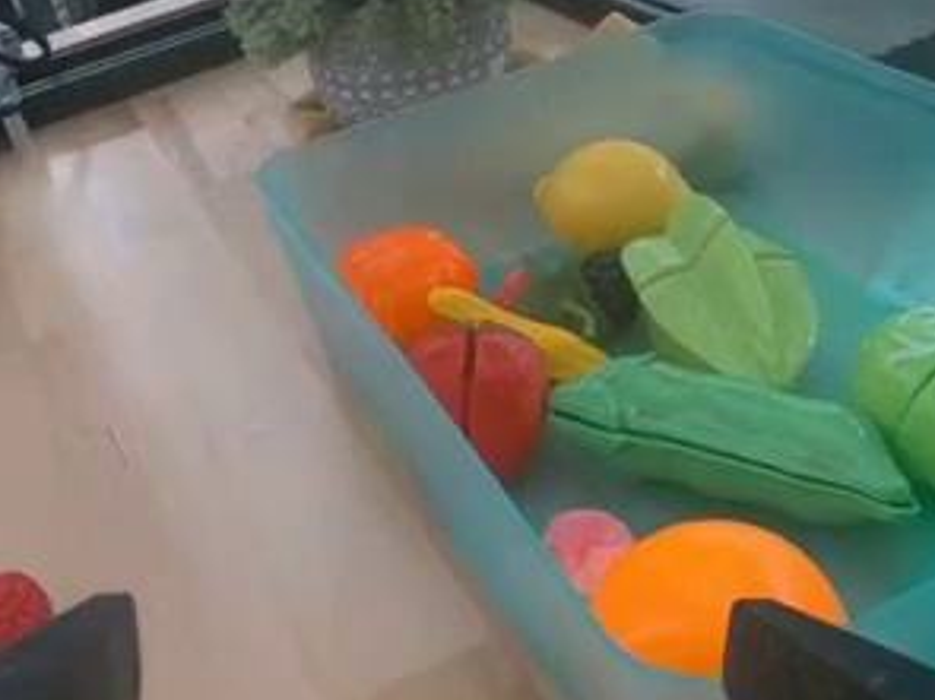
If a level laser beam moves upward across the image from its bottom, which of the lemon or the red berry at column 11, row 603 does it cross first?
the red berry

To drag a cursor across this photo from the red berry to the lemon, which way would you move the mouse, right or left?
right

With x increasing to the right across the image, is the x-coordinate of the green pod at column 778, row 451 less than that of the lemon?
no

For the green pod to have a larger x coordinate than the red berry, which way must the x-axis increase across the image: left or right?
right

